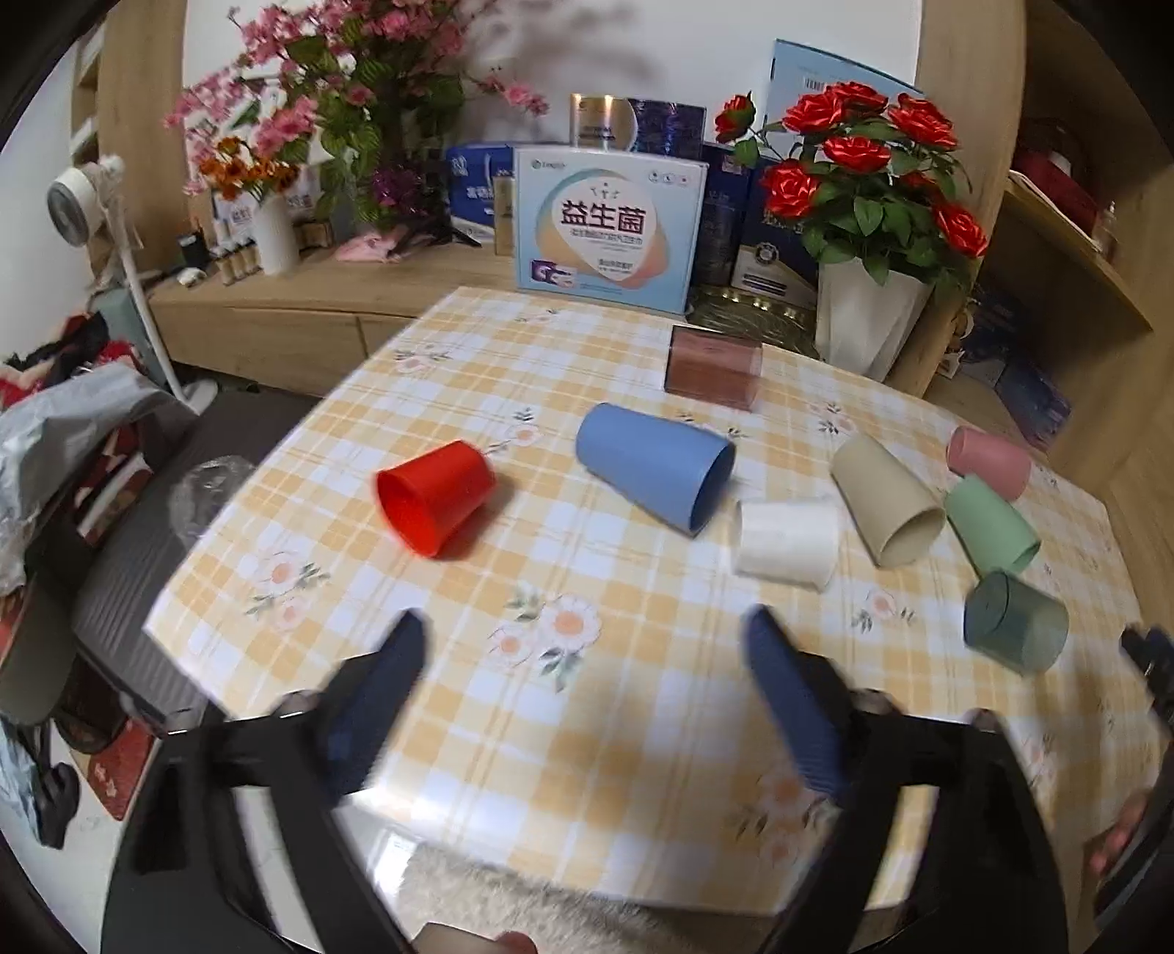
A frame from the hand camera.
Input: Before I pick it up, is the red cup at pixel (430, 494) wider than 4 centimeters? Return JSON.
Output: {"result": true}
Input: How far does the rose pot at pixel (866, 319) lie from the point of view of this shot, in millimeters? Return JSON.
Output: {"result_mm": 475}
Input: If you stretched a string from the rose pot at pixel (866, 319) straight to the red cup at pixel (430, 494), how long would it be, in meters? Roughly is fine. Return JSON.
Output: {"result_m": 0.55}
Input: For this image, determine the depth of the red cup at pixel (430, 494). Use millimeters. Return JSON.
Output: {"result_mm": 265}
